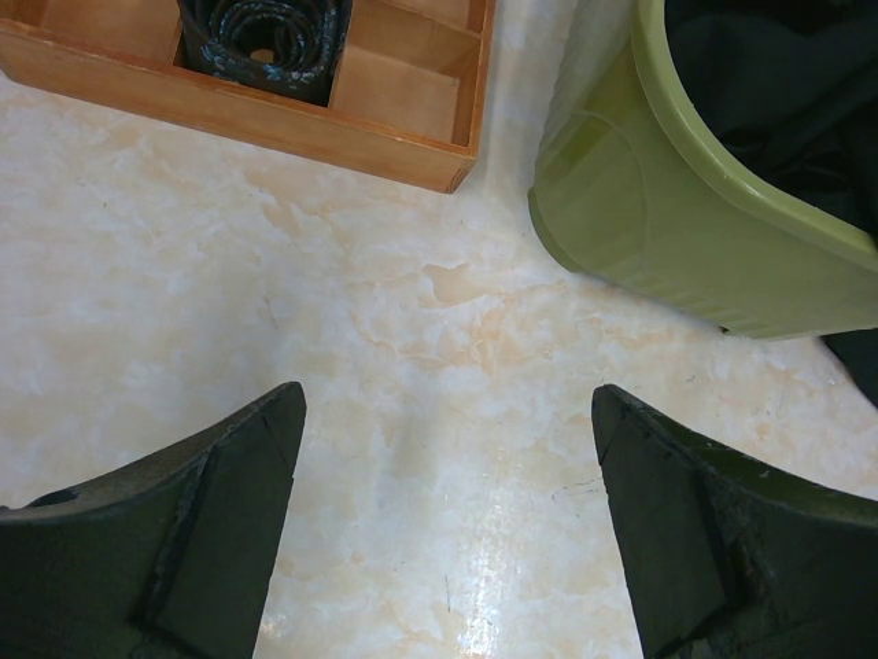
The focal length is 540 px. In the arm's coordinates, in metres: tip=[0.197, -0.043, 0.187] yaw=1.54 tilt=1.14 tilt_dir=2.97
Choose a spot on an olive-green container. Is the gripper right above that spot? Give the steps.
Olive-green container: at (641, 202)
Where the gripper would land: (364, 435)
Error right in the image: about 0.119 m
Error up in the image: about 0.110 m
Image right, in the arm's axes = (cos(yaw), sin(yaw)) = (cos(1.54), sin(1.54)) = (0.031, 1.000)
Image up, in the arm's axes = (-sin(yaw), cos(yaw)) = (-1.000, 0.031)
Move = error right * image right + error up * image up = 0.119 * (0.031, 1.000) + 0.110 * (-1.000, 0.031) = (-0.106, 0.122) m
New position = tip + move = (0.197, -0.043) + (-0.106, 0.122) = (0.091, 0.079) m
Length of the move = sqrt((-0.106)^2 + 0.122^2) = 0.162 m
Lined up (within 0.02 m)? 0.162 >= 0.02, so no
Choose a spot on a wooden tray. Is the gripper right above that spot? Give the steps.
Wooden tray: at (434, 76)
Where the gripper would land: (364, 435)
Error right in the image: about 0.036 m
Error up in the image: about 0.245 m
Image right, in the arm's axes = (cos(yaw), sin(yaw)) = (cos(1.54), sin(1.54)) = (0.031, 1.000)
Image up, in the arm's axes = (-sin(yaw), cos(yaw)) = (-1.000, 0.031)
Move = error right * image right + error up * image up = 0.036 * (0.031, 1.000) + 0.245 * (-1.000, 0.031) = (-0.244, 0.044) m
New position = tip + move = (0.197, -0.043) + (-0.244, 0.044) = (-0.047, 0.001) m
Length of the move = sqrt((-0.244)^2 + 0.044^2) = 0.248 m
Lined up (within 0.02 m)? 0.248 >= 0.02, so no
